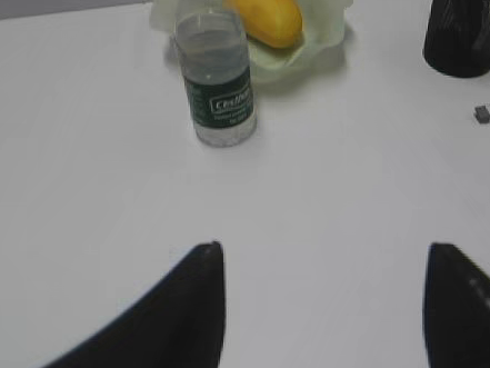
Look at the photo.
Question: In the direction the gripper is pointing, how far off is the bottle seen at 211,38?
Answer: That'd be 332 mm.

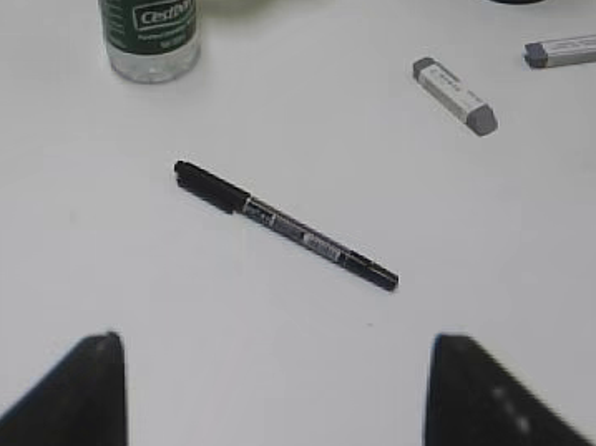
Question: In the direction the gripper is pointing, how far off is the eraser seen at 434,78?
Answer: That'd be 399 mm.

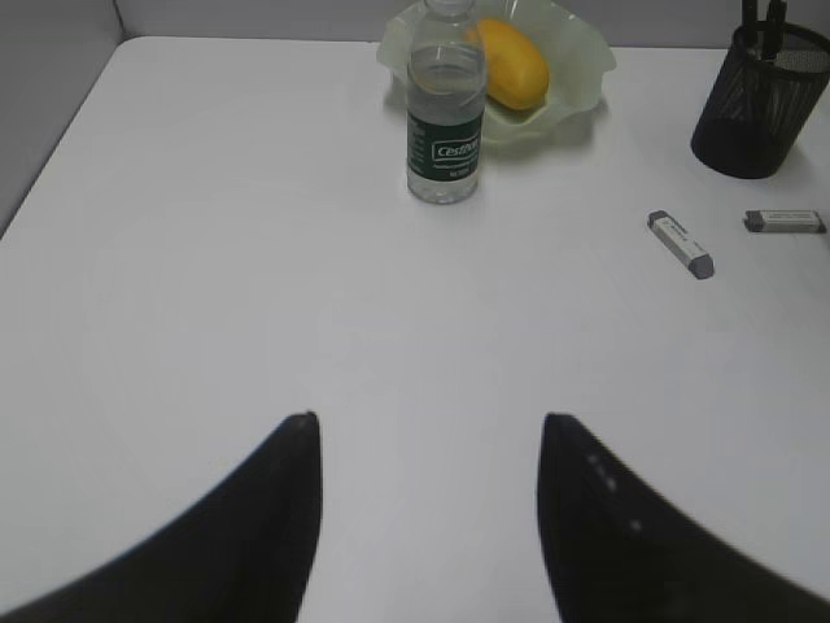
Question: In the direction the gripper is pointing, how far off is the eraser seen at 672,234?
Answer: That'd be 371 mm.

